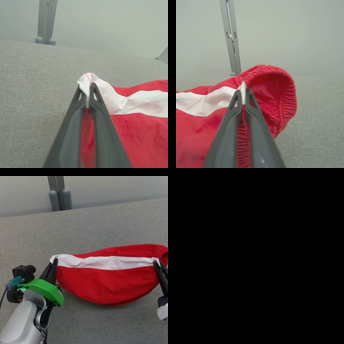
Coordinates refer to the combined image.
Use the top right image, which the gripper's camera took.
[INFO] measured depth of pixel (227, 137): 5.9 cm
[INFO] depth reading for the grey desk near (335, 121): 26.4 cm
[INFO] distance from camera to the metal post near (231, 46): 69.6 cm
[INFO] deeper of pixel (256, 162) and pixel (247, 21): pixel (247, 21)
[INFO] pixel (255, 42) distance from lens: 67.3 cm
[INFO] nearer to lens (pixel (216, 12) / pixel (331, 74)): pixel (216, 12)
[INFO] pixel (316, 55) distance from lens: 68.7 cm
